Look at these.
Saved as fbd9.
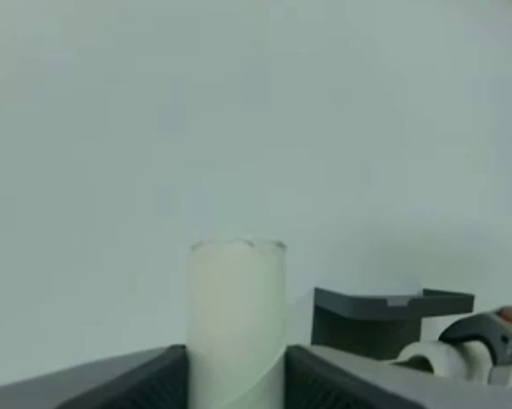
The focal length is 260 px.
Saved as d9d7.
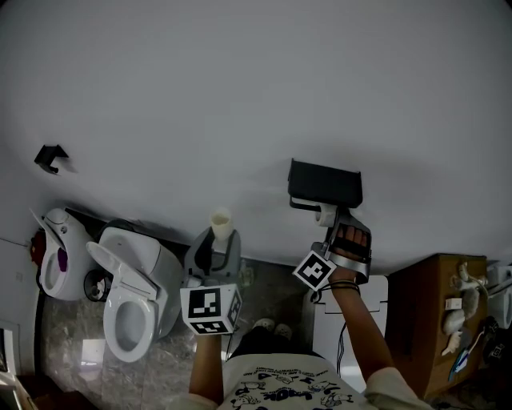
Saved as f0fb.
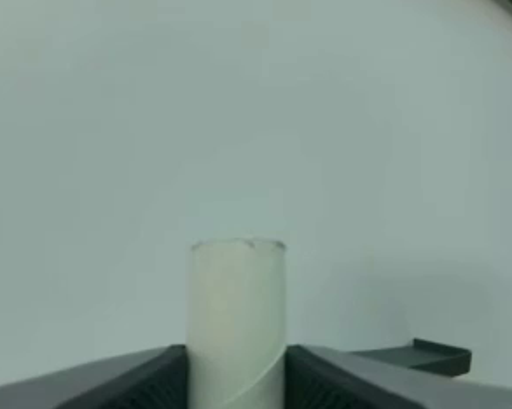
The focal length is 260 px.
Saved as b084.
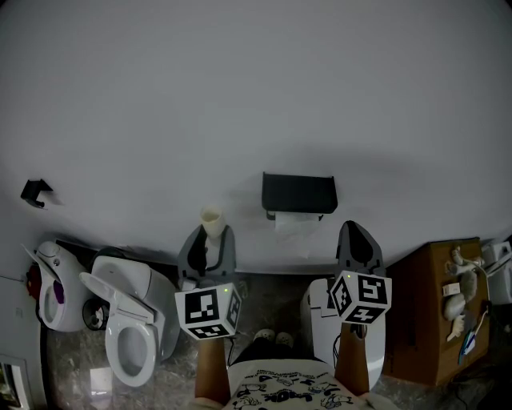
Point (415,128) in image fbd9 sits 0.386 metres from the camera.
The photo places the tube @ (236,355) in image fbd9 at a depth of 0.097 metres.
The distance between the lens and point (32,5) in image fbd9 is 0.339 metres.
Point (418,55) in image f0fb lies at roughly 0.466 metres from the camera.
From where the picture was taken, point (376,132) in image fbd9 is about 0.369 metres away.
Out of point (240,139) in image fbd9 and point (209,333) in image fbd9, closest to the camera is point (209,333) in image fbd9.
